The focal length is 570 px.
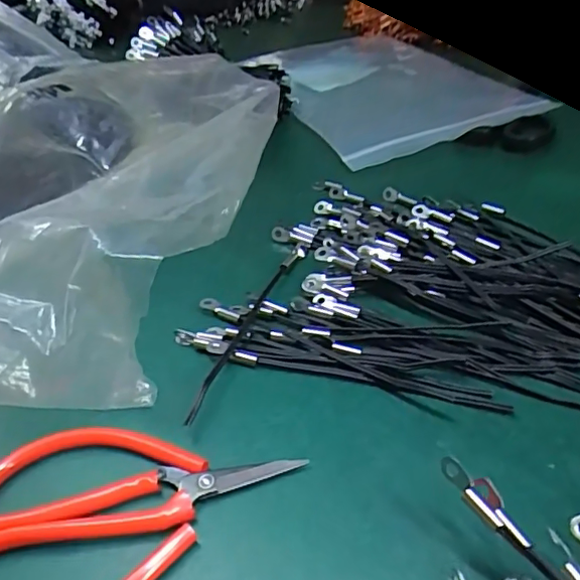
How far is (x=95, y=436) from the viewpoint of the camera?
0.217 metres

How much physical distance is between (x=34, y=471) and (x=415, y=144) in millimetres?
285

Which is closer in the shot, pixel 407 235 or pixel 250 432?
pixel 250 432

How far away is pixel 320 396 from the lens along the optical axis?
9.03 inches

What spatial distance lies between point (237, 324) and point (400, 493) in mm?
105

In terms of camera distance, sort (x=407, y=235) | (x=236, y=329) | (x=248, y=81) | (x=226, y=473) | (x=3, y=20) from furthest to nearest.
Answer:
(x=3, y=20) → (x=248, y=81) → (x=407, y=235) → (x=236, y=329) → (x=226, y=473)

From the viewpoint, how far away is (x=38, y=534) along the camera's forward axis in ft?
0.613

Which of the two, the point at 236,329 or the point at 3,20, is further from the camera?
the point at 3,20

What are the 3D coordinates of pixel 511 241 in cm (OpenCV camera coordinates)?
(11.4, -2.5, 29.1)

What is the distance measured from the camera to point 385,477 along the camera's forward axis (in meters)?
0.198

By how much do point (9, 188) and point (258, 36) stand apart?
1.568 ft

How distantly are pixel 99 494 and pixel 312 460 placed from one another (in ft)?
0.249

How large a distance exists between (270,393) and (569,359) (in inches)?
4.77

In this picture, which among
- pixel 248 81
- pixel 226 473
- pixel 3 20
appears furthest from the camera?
pixel 3 20

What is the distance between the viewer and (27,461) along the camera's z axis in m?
0.212

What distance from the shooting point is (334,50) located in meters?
0.517

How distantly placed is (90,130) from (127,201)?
1.98 inches

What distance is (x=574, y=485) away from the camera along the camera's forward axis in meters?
0.190

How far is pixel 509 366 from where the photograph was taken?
0.229 meters

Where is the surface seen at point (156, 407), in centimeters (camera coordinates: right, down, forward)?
(-5.5, 4.8, 23.2)

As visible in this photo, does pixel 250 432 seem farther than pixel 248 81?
No

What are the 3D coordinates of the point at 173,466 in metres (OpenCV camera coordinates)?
(-0.042, 0.064, 0.205)

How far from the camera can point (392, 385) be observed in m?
0.230
